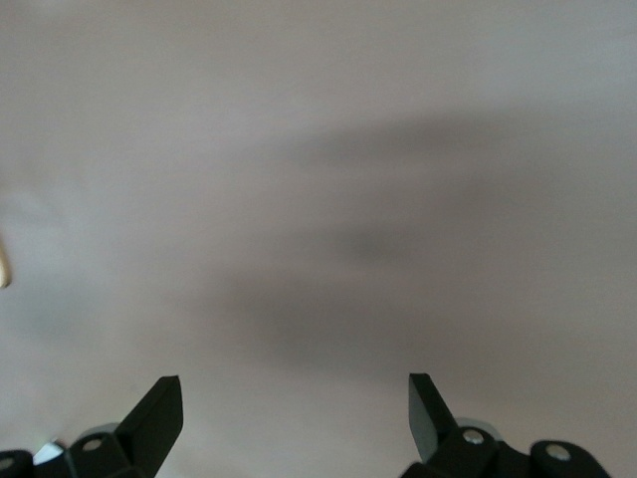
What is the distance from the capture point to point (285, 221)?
405 millimetres

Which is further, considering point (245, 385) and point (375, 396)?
point (245, 385)

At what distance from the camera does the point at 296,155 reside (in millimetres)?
374

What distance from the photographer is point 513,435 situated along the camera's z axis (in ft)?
1.182

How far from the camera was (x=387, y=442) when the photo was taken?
43.7 cm

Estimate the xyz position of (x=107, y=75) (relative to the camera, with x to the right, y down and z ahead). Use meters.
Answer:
(-0.261, -0.203, 0.467)

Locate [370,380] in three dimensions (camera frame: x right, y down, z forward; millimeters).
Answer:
(54, 153, 418)

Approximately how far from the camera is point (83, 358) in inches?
29.67

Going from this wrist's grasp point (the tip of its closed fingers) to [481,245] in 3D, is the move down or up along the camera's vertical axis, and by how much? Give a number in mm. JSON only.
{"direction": "up", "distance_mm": 56}

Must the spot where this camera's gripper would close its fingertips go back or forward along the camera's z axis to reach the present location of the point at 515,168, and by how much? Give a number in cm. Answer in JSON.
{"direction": "forward", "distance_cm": 12.6}

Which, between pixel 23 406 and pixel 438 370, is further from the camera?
pixel 23 406

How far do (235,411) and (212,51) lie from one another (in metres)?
0.478

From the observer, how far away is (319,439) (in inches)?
19.35

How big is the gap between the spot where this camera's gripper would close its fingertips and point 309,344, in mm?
287

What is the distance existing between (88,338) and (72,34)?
519mm

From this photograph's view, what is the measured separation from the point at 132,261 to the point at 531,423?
1.770 ft

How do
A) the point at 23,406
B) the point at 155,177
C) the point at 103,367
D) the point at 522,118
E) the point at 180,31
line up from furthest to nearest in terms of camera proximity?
the point at 23,406
the point at 103,367
the point at 155,177
the point at 180,31
the point at 522,118

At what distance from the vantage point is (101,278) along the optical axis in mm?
629

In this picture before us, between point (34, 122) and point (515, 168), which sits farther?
point (34, 122)

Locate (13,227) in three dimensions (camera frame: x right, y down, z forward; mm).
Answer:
(-581, -25, 720)

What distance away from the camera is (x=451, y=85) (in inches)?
11.49

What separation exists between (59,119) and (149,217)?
203mm

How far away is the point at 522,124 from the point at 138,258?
1.680ft

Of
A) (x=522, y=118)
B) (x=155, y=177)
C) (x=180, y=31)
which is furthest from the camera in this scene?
(x=155, y=177)

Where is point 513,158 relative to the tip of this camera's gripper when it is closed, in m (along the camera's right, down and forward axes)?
(0.155, -0.121, 0.124)

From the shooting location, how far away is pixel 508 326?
0.330m

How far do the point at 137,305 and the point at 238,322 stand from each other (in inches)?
8.28
